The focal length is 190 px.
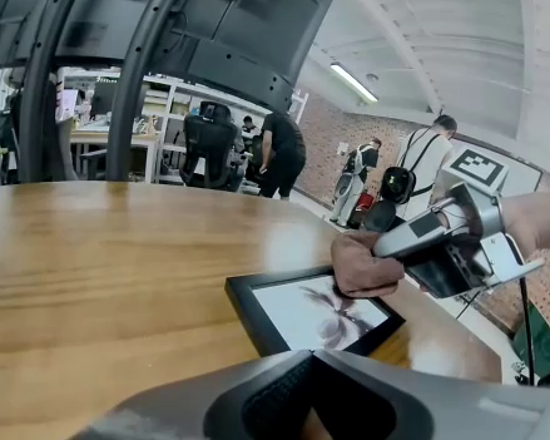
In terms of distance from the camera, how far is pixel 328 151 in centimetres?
453.9

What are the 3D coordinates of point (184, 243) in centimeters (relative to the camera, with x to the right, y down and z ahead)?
(-10.5, 2.5, 21.2)

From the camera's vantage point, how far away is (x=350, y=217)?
3.60 m

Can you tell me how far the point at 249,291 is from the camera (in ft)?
0.50

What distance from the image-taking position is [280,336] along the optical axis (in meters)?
0.12

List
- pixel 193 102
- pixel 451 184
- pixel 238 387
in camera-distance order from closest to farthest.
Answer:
pixel 238 387, pixel 451 184, pixel 193 102

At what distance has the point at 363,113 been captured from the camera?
378.4cm

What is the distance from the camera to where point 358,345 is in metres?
0.12

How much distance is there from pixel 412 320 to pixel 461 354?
82 mm

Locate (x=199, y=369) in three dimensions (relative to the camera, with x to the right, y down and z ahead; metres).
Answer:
(-0.048, 0.085, 0.088)

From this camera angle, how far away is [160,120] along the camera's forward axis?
248.7 centimetres

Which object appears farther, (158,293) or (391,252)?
(391,252)

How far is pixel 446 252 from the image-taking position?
0.17 m

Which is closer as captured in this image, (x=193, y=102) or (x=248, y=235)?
(x=248, y=235)

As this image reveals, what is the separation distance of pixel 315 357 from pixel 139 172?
3.08m

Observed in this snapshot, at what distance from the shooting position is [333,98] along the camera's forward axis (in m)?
3.88

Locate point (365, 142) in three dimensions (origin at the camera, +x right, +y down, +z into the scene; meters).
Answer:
(1.876, -1.740, 3.758)

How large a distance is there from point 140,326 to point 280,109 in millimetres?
677

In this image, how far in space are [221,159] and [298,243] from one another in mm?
1775

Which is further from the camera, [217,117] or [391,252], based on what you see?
[217,117]

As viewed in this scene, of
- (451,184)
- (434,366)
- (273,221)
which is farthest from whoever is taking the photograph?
(273,221)

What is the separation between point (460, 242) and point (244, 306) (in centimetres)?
24.4

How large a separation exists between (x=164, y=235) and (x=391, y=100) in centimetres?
458.0
